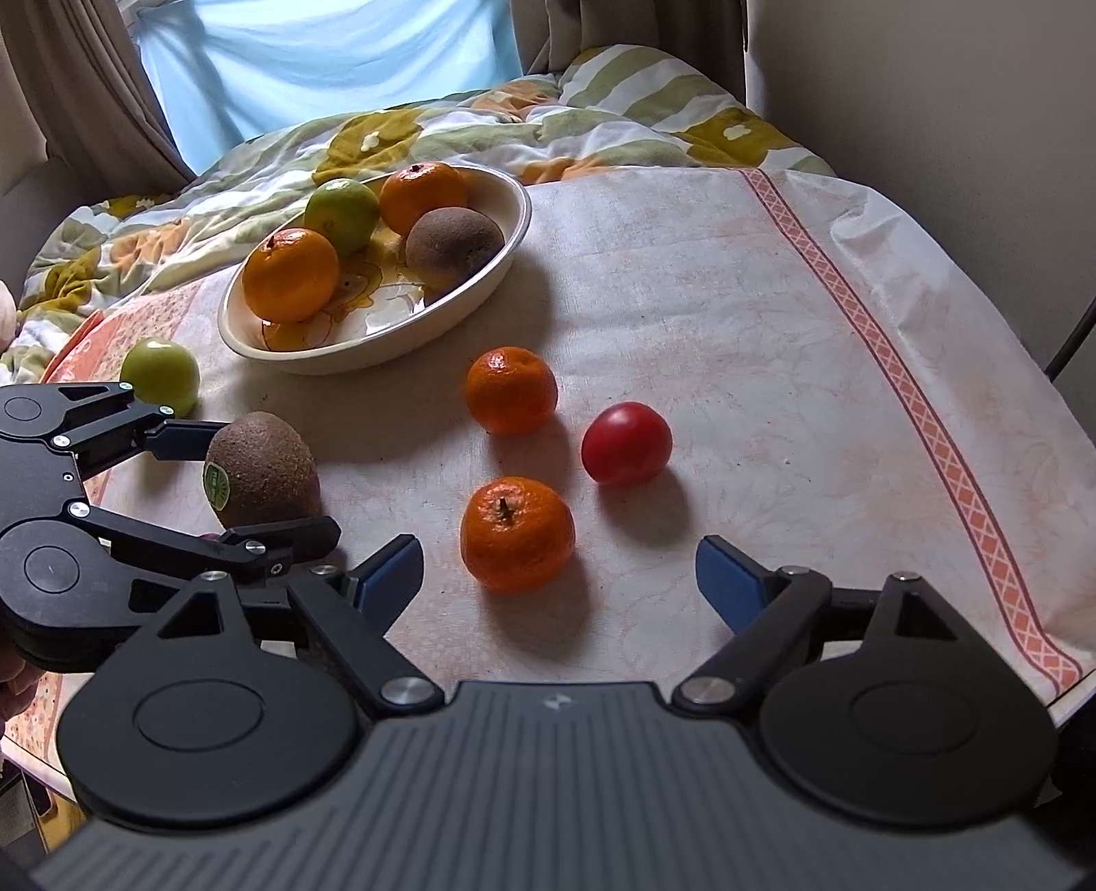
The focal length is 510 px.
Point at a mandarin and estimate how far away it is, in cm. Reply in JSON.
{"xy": [515, 524], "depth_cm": 15.7}
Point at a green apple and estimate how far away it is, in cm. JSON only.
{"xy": [162, 369], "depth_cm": 22.6}
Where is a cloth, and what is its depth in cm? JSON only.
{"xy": [565, 116], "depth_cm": 78.2}
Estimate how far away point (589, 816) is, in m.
0.037
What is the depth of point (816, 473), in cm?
18.5
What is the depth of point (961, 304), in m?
0.177
